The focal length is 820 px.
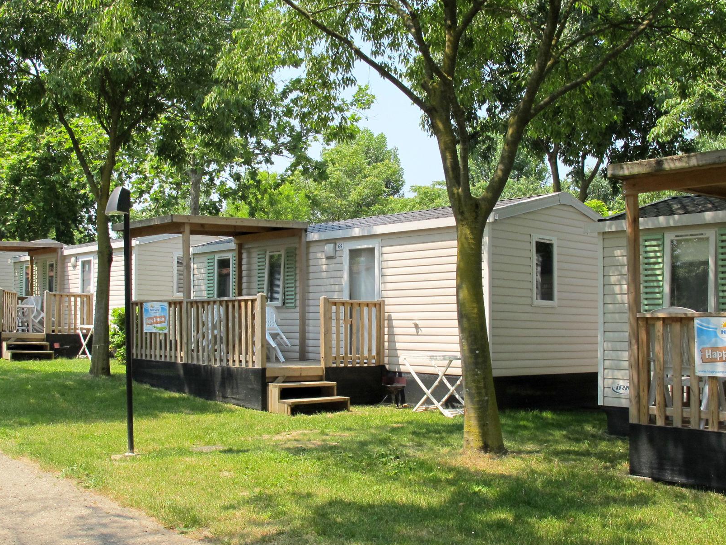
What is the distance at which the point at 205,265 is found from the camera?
17602 millimetres

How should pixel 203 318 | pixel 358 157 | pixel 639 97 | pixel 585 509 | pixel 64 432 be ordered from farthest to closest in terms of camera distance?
1. pixel 358 157
2. pixel 203 318
3. pixel 639 97
4. pixel 64 432
5. pixel 585 509

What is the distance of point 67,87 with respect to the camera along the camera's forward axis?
42.1 ft

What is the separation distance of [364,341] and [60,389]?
190 inches

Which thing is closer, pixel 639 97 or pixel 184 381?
pixel 639 97

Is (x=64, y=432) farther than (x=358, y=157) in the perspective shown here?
No

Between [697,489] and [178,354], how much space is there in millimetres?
9248

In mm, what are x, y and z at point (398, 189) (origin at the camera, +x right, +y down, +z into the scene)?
(2437, -5748, 56848)

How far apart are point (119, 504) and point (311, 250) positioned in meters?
8.98

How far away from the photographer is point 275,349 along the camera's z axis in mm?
14666

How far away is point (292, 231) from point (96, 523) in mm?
9468

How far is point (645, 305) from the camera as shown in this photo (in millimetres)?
10754

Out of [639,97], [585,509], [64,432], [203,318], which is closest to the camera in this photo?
[585,509]

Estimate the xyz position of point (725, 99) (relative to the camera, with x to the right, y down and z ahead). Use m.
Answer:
(5.64, -2.70, 12.90)

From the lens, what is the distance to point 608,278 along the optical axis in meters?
10.6

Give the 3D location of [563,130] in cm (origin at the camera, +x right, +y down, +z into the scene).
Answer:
(267, -189, 1098)

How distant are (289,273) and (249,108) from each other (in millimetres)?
3117

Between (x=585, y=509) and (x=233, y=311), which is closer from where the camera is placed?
(x=585, y=509)

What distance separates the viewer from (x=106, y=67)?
1287 cm

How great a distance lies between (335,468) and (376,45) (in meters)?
5.58

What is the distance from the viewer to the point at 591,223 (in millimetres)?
13786

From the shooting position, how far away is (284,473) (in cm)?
714

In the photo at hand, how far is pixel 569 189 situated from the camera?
126 feet
